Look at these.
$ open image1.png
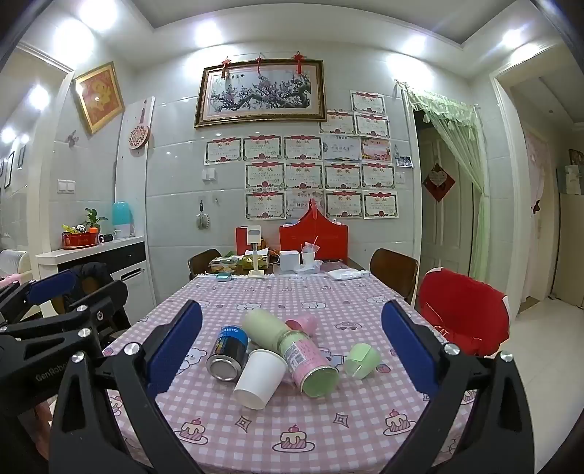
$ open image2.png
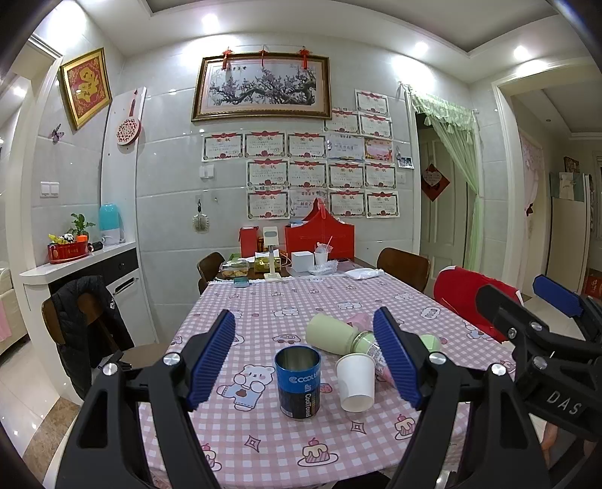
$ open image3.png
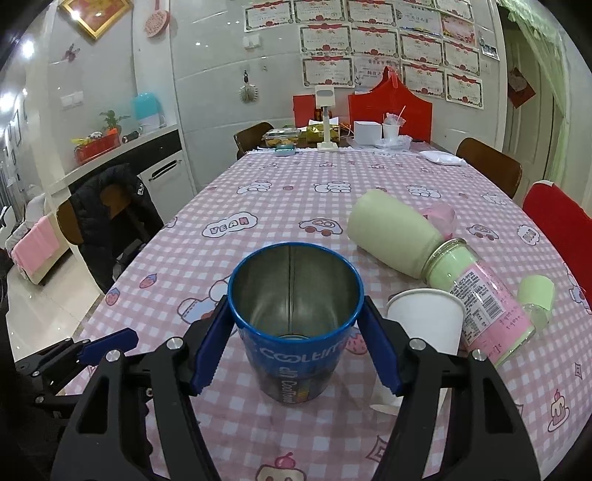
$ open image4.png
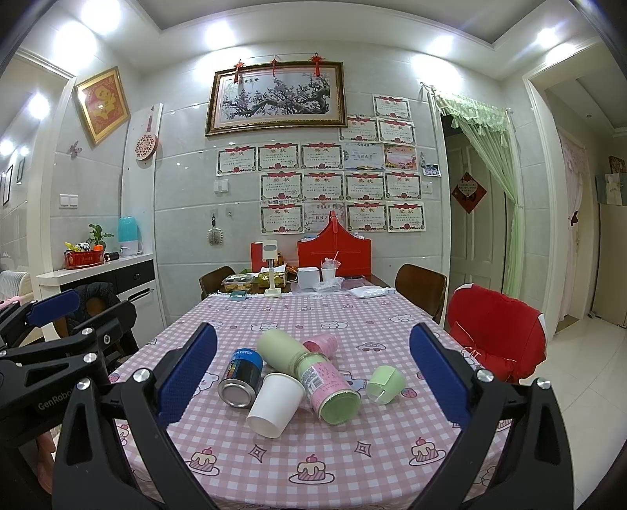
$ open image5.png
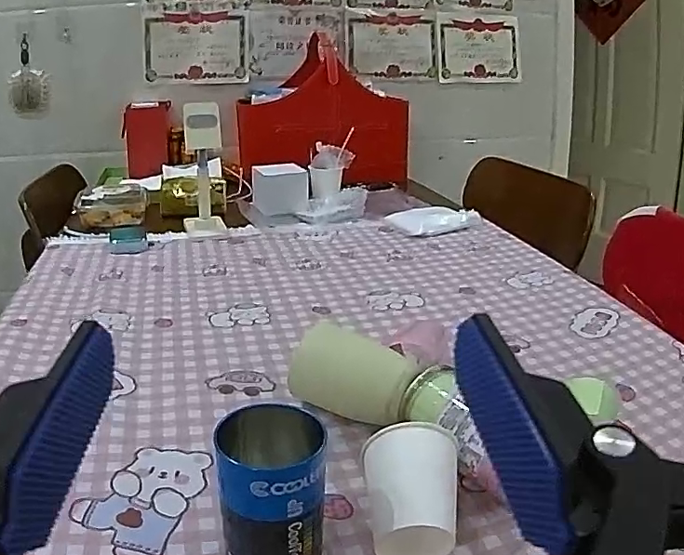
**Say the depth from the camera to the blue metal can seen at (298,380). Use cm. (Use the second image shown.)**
About 28.1 cm.

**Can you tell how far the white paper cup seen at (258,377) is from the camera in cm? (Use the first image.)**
29.5 cm or so.

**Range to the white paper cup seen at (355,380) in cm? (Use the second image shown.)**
It's about 32.3 cm away.

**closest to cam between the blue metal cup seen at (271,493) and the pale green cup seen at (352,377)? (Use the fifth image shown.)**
The nearer one is the blue metal cup.

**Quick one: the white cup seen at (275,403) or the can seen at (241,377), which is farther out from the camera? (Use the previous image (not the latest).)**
That's the can.

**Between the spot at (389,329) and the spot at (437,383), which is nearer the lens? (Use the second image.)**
Looks like the spot at (437,383).

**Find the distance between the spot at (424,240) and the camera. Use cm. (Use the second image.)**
Depth: 245.2 cm.

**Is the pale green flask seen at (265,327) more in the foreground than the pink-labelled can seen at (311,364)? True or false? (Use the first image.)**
False

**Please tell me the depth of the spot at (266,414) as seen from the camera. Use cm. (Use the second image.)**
I'd say 31.1 cm.

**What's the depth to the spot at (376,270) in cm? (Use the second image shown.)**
I'd say 105.4 cm.

